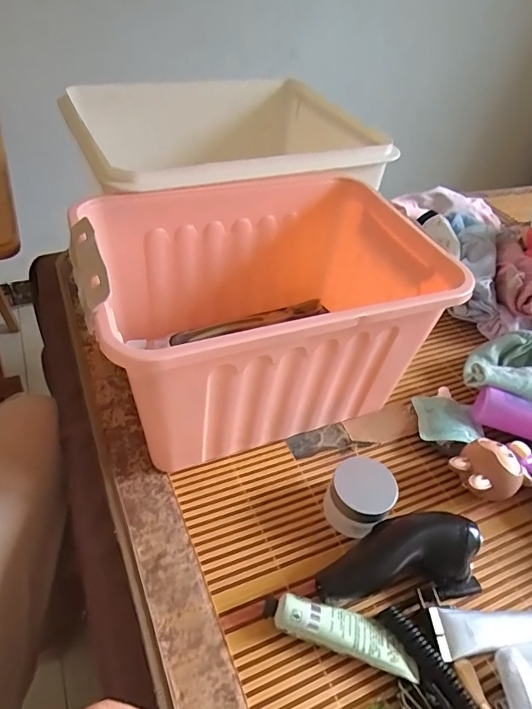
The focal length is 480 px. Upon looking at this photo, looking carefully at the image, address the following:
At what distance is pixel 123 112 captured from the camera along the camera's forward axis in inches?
20.23

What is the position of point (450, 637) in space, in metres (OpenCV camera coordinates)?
(0.129, 0.199, 0.335)

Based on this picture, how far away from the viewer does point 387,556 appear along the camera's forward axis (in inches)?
13.77

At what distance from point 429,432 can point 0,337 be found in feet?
3.570

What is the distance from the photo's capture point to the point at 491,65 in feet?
4.184

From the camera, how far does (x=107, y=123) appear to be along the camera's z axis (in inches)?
20.34

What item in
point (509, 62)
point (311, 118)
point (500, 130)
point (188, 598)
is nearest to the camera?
point (188, 598)

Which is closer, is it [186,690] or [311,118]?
[186,690]

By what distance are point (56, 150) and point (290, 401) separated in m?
0.848

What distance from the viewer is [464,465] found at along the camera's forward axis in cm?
41.8

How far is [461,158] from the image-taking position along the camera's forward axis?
1.594 m

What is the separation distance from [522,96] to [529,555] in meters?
1.425

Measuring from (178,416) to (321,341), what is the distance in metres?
0.123

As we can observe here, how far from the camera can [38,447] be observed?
1.459ft

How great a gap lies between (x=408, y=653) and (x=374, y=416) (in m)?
0.217

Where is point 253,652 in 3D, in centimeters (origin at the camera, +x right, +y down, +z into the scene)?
(-0.9, 20.8, 33.2)

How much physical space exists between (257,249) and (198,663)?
376 mm

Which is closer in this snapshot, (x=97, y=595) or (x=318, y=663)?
(x=318, y=663)

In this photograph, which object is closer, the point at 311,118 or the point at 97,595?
the point at 97,595

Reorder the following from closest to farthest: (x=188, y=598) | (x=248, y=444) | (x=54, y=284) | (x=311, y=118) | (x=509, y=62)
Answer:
(x=188, y=598)
(x=248, y=444)
(x=54, y=284)
(x=311, y=118)
(x=509, y=62)

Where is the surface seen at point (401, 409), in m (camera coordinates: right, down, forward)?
(0.144, 0.058, 0.507)

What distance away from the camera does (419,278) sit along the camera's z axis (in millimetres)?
443

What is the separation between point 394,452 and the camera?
1.537ft
